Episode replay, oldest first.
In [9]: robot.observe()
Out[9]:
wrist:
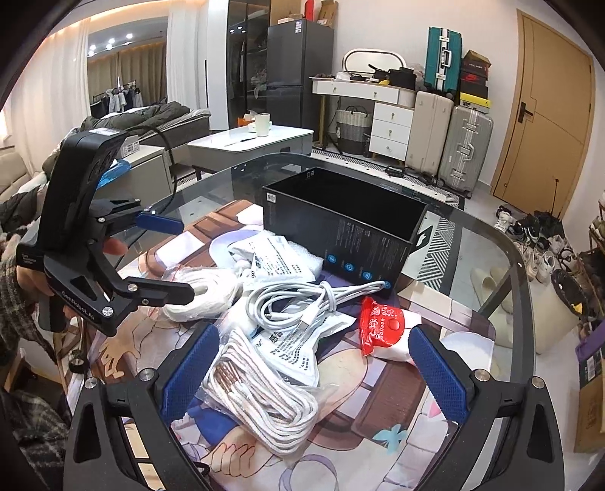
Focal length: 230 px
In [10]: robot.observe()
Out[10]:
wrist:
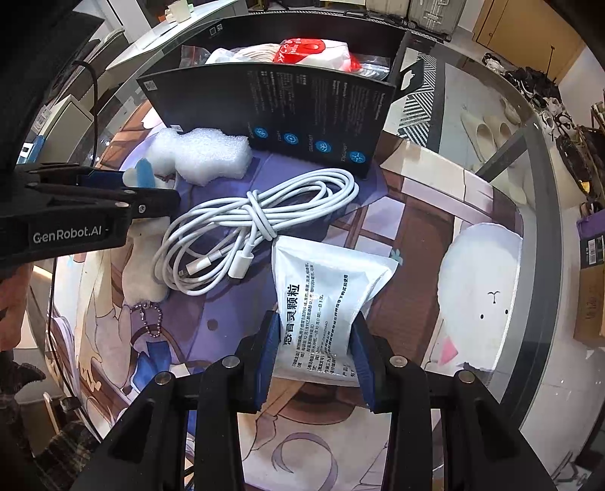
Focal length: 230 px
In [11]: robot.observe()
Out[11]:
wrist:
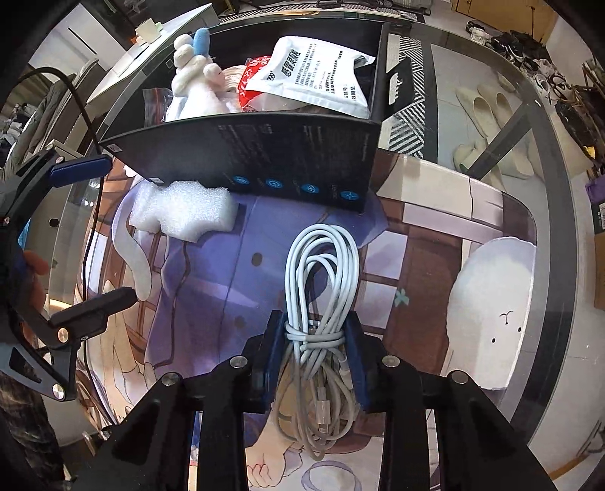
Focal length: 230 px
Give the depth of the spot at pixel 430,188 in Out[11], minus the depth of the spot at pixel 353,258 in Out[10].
2.0 cm
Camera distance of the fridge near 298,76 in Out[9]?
169.8 cm
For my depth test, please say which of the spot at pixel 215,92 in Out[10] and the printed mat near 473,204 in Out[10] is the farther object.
the printed mat near 473,204 in Out[10]
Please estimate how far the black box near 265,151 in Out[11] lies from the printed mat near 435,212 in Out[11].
10.8 cm
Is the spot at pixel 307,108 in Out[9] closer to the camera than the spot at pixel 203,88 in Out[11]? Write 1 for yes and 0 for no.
0
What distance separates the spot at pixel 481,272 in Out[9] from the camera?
84.8 cm
